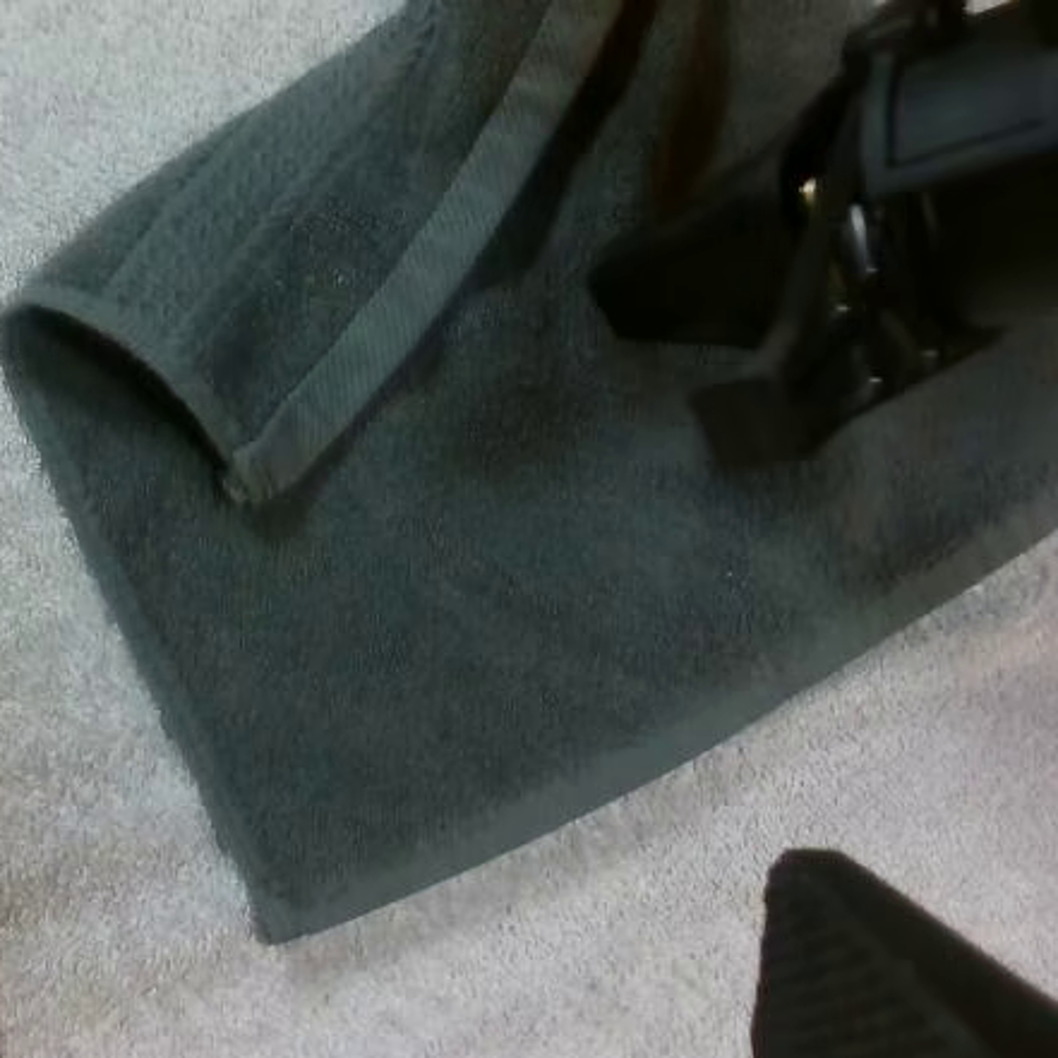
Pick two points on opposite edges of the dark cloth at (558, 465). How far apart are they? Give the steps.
Real size: about 21.2 cm
Edges: (319, 67), (721, 737)
Size in the image = sqrt((721 - 319)^2 + (737 - 67)^2) = 781 px
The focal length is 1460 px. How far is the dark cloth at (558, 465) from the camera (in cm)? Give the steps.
Distance = focal length * real size / size in the image = 1460 * 21.2 / 781 = 39.6 cm
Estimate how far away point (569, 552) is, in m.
0.40
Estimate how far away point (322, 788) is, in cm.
37.5
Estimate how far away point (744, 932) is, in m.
0.39
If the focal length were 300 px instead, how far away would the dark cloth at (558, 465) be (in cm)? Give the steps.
Distance = focal length * real size / size in the image = 300 * 21.2 / 781 = 8.1 cm
